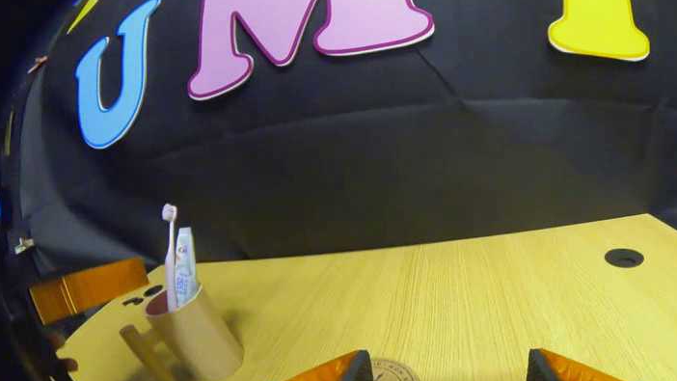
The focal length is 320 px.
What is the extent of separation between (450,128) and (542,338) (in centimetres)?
30.8

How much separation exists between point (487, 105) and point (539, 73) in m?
0.088

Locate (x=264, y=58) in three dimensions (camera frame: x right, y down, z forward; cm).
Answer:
(-11.9, -20.8, 39.8)

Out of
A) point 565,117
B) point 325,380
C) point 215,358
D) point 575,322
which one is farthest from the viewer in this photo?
point 565,117

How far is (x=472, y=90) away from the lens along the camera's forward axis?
0.353 metres

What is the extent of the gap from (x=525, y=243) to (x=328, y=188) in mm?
314

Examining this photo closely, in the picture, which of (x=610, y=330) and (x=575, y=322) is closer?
(x=610, y=330)

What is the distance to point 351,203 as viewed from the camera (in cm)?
48.2

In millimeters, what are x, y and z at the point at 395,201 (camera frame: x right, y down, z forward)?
(86, 18, 460)

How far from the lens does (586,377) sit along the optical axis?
7.1 cm

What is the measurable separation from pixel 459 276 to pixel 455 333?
0.122 meters

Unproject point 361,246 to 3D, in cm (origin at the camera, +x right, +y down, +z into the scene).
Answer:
(3.7, 10.7, 52.2)

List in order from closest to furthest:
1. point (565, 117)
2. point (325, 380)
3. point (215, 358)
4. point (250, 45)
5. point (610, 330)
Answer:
point (325, 380)
point (610, 330)
point (215, 358)
point (565, 117)
point (250, 45)

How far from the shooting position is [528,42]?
0.302 meters

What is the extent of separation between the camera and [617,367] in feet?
0.411

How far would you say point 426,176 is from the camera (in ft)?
1.397

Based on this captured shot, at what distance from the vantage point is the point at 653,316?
0.148 m

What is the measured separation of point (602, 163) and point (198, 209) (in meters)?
0.706

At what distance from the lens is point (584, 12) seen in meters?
0.249

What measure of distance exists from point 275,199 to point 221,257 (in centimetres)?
23.9

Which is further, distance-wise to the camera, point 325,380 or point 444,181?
point 444,181

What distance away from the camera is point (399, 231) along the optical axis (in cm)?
48.8

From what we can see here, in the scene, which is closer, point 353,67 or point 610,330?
point 610,330
